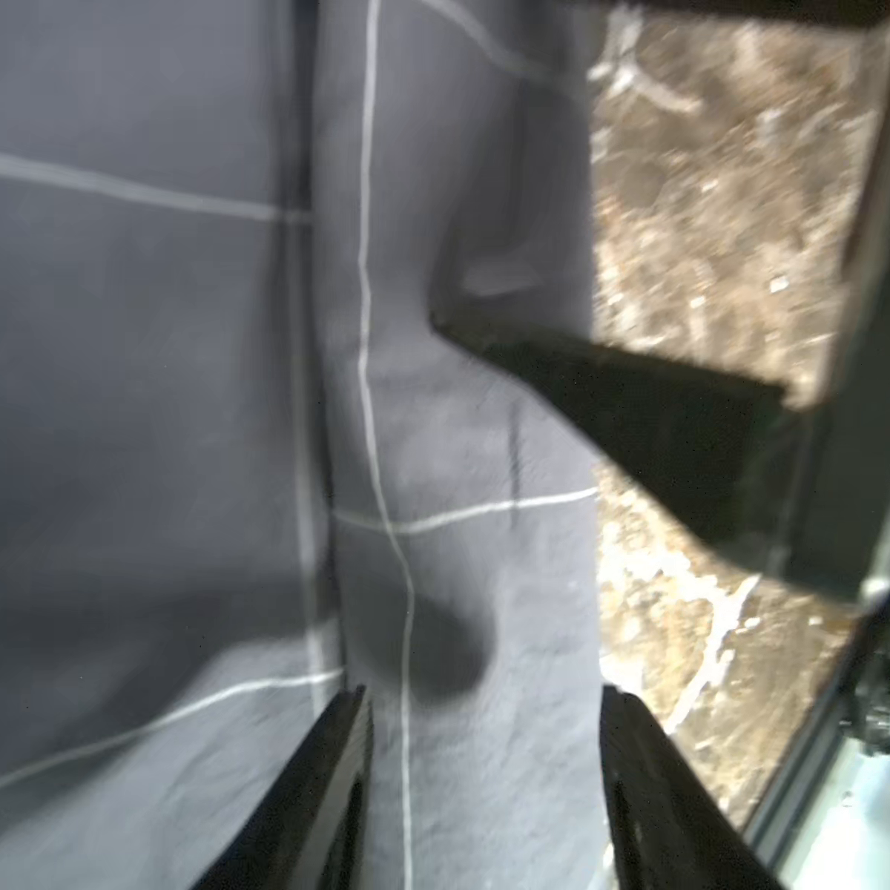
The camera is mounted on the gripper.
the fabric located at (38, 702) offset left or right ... Left: 8.6 centimetres.
